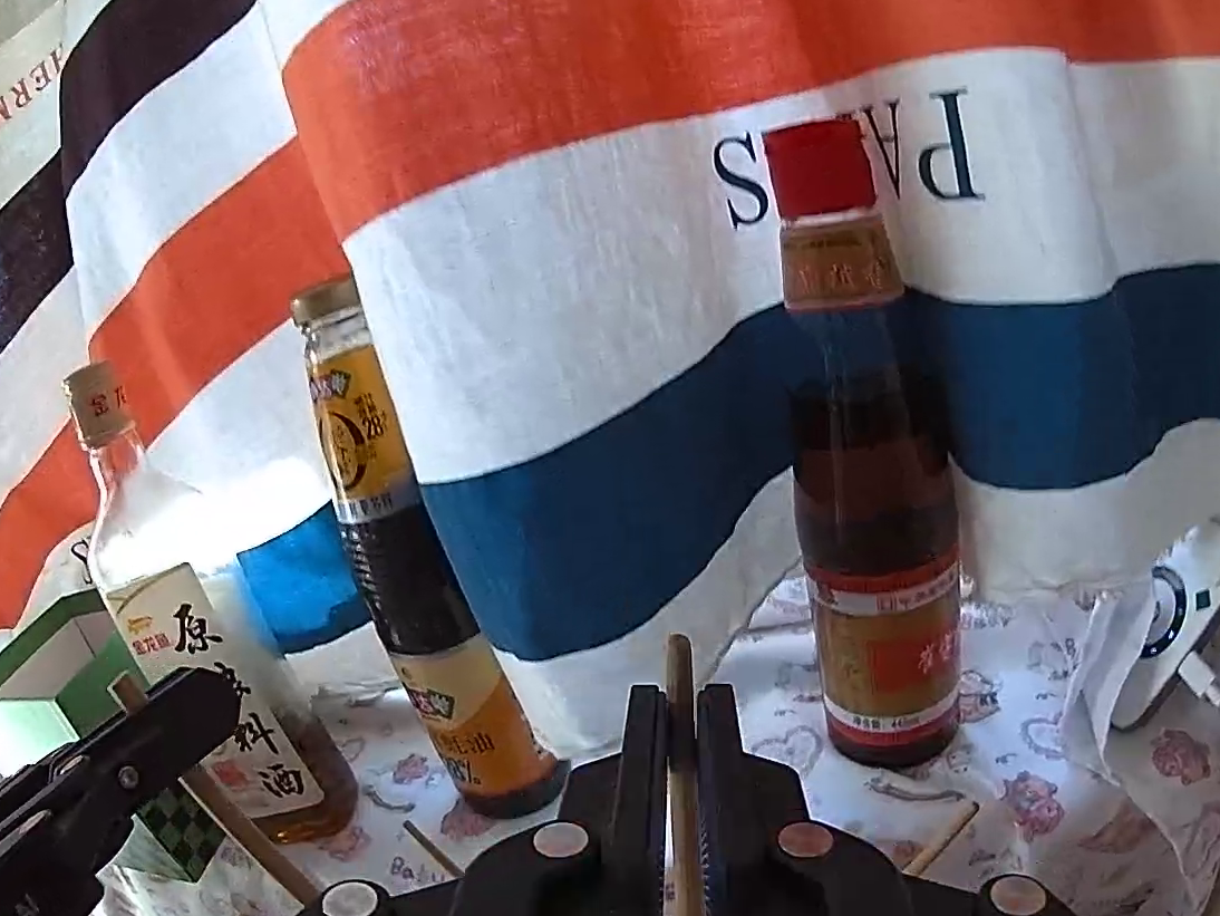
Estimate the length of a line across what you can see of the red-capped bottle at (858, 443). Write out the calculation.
Physical size ≈ 5.5 cm
Opposite edges: (795, 450), (946, 434)
Apparent size = sqrt((946 - 795)^2 + (450 - 434)^2) = 152 px
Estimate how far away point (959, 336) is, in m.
0.20
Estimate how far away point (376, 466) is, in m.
0.23
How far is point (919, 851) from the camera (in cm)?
24.3
